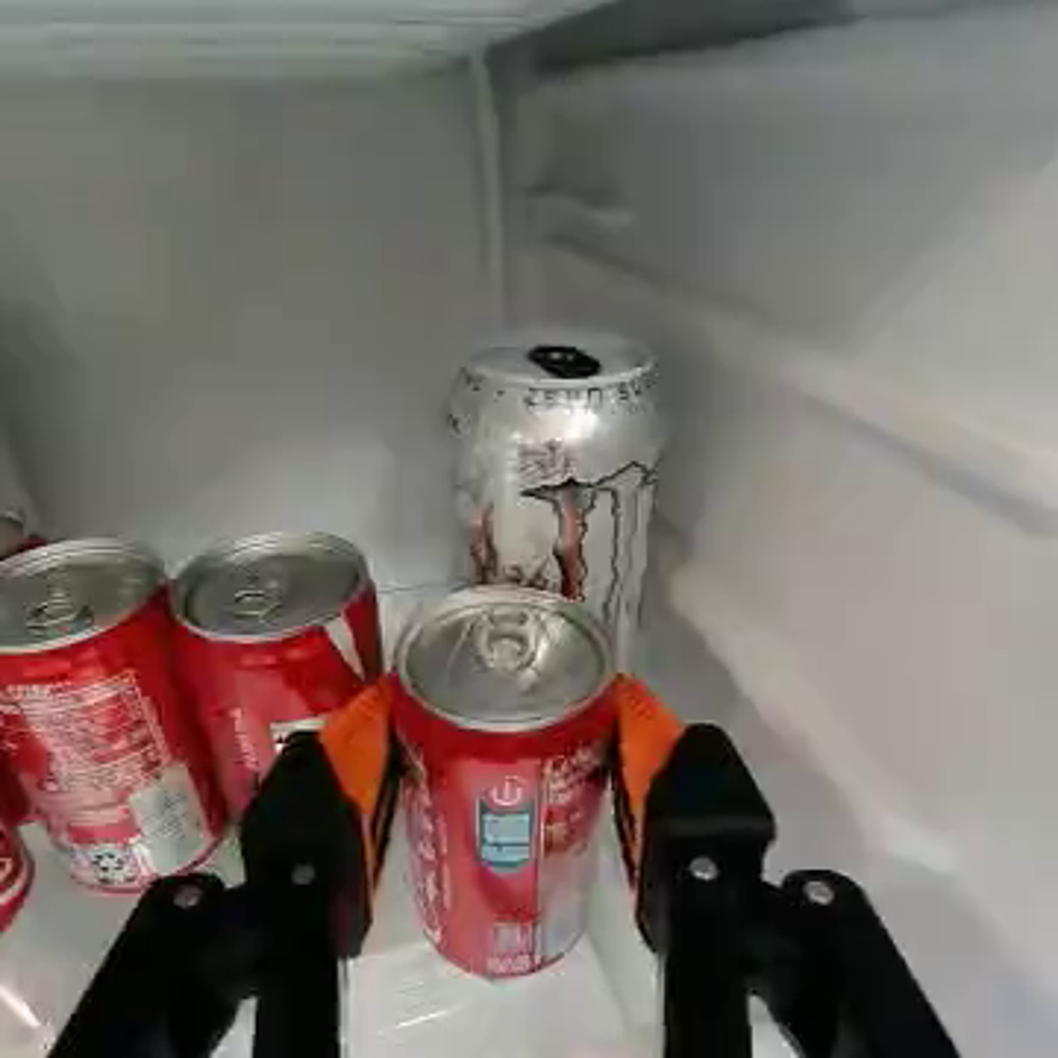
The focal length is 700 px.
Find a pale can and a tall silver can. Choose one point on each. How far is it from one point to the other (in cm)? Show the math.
Pale can: at (506, 671), depth ≈ 16.5 cm
Tall silver can: at (559, 421), depth ≈ 18.3 cm
Gap in the image plane ≈ 6.4 cm
Depth gap = 18.3 − 16.5 = 1.8 cm
Distance = √(gap in the image plane² + depth gap²) = √(6.4² + 1.8²) = 6.6 cm
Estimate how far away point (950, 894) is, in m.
0.152
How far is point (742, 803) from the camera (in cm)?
13.0
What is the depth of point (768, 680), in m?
0.201
